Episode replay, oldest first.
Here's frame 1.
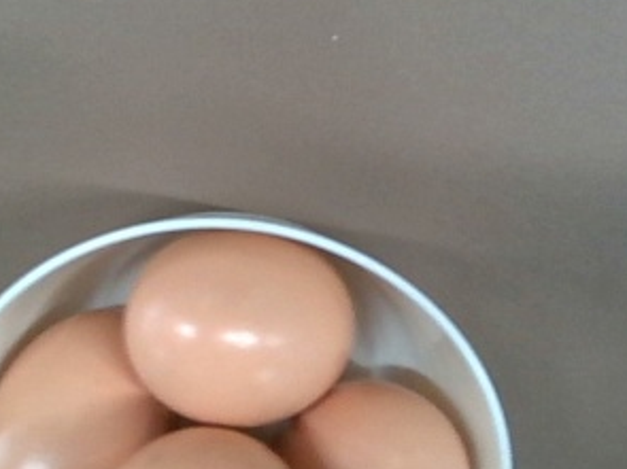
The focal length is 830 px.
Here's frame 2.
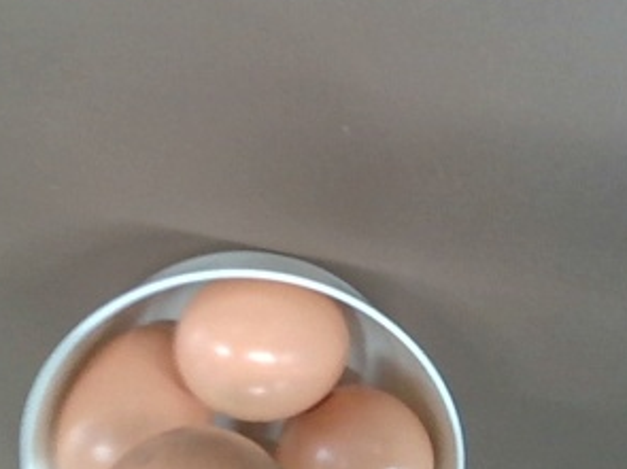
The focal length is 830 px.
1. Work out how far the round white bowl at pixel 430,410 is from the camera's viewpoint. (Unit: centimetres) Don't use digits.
twenty-three centimetres
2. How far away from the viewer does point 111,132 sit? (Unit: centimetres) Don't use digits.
twenty-four centimetres
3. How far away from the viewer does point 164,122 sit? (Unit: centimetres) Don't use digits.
twenty-four centimetres
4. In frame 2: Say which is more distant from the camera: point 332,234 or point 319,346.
point 332,234
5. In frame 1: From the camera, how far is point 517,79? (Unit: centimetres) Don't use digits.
nineteen centimetres
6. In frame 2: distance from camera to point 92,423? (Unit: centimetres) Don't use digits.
twenty-one centimetres
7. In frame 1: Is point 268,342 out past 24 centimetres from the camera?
nope
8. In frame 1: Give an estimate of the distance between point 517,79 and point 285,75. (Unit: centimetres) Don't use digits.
five centimetres
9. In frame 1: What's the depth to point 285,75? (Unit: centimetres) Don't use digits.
nineteen centimetres
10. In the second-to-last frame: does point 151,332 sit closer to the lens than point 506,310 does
yep
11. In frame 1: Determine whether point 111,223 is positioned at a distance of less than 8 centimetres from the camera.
nope
